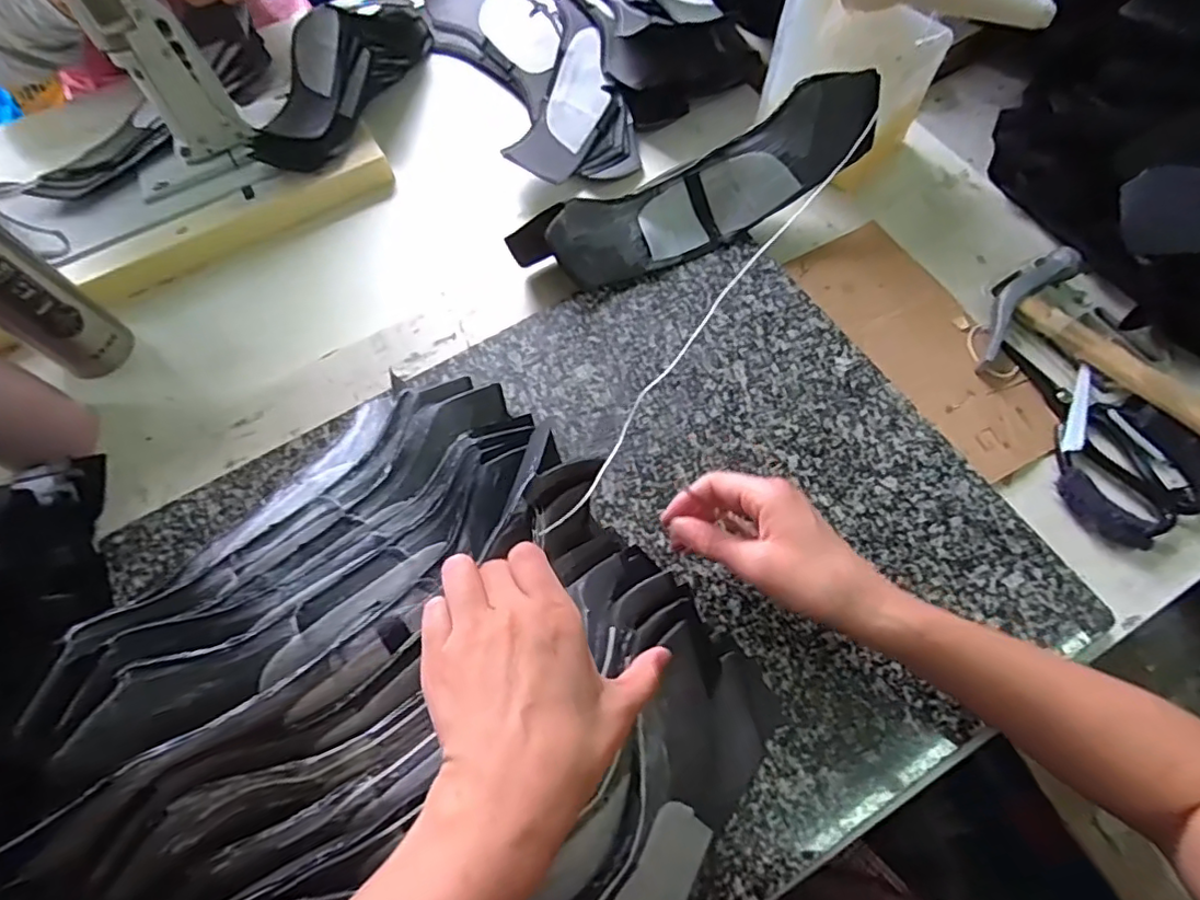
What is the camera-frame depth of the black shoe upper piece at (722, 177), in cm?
55.2
